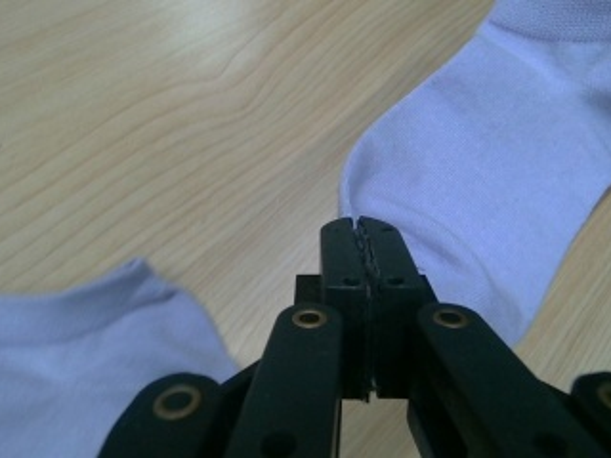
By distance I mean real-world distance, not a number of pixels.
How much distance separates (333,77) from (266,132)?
0.161 ft

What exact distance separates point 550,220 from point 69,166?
202mm

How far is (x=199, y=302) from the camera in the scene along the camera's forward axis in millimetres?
159

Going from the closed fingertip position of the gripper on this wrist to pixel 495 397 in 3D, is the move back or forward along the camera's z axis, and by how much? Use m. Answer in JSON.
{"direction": "back", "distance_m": 0.060}

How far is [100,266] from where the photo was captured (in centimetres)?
16.4

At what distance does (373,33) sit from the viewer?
228 mm

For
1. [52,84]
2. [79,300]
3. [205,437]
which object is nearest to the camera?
[205,437]

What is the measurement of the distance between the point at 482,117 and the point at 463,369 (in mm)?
128

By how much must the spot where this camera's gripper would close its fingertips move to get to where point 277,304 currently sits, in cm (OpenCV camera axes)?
(-2.2, 2.1, 4.6)

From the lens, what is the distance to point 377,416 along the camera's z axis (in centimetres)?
14.3

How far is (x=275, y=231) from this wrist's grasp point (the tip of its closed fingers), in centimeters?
6.5

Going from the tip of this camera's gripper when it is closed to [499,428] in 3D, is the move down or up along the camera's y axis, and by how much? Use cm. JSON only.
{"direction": "down", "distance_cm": 1.7}

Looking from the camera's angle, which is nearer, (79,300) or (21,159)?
(79,300)

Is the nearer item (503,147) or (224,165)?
(503,147)

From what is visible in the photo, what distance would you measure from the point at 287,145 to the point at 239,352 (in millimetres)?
94

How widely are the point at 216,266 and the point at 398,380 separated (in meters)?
0.10

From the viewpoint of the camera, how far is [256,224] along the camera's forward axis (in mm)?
174

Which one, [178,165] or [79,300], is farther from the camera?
[178,165]

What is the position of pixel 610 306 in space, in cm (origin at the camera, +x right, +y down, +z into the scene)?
(12.3, 3.1, 16.3)

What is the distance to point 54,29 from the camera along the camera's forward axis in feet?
0.72

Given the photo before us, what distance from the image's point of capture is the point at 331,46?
222mm

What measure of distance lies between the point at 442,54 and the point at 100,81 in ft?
0.58

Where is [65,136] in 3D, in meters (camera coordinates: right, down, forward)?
(-0.109, -0.042, 0.190)

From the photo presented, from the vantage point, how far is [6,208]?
173 millimetres

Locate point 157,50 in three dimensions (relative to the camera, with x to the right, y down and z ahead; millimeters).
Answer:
(-77, -93, 216)

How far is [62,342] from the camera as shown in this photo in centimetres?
14.4

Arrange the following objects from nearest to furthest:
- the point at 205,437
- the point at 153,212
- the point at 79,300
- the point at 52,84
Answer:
1. the point at 205,437
2. the point at 79,300
3. the point at 153,212
4. the point at 52,84
